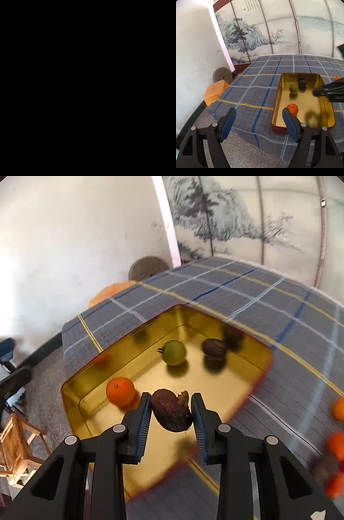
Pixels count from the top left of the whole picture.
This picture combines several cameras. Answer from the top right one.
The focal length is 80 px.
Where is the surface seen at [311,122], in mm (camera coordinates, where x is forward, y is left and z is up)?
(177, -152, -110)

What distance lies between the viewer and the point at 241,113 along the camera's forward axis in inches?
10.45

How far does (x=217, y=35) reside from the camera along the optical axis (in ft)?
4.328

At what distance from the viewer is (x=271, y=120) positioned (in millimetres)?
173

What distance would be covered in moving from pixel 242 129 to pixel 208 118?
121.0 centimetres

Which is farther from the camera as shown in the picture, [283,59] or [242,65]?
[242,65]

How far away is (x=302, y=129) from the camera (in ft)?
0.206

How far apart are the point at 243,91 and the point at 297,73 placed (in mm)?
256

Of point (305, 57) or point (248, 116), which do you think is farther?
point (305, 57)

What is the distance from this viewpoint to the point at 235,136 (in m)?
0.745

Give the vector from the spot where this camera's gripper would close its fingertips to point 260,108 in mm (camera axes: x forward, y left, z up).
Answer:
(142, -5, -43)

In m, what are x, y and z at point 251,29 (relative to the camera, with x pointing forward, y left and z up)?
(1.089, 0.135, 0.904)

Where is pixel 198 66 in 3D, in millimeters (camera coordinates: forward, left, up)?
(1096, 1110, 343)

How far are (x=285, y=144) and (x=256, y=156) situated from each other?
0.656 meters

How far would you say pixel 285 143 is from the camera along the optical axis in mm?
158

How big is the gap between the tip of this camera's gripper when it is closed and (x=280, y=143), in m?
0.135

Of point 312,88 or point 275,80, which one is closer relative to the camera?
point 312,88

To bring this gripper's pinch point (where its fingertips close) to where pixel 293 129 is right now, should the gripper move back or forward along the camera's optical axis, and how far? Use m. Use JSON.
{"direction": "back", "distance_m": 0.062}

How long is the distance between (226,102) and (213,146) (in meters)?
0.315

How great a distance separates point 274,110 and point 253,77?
0.911 feet

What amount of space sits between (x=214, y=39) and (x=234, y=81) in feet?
4.780

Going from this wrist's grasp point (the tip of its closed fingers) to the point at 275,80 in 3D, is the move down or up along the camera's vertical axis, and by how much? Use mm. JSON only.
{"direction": "up", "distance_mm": 58}

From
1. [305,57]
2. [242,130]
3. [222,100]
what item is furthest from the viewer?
[305,57]

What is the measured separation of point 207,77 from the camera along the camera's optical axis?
1.309 meters

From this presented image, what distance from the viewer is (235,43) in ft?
4.440

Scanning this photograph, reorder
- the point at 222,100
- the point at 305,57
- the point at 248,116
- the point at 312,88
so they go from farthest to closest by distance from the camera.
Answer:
the point at 305,57, the point at 222,100, the point at 312,88, the point at 248,116

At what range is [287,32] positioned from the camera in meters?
0.845
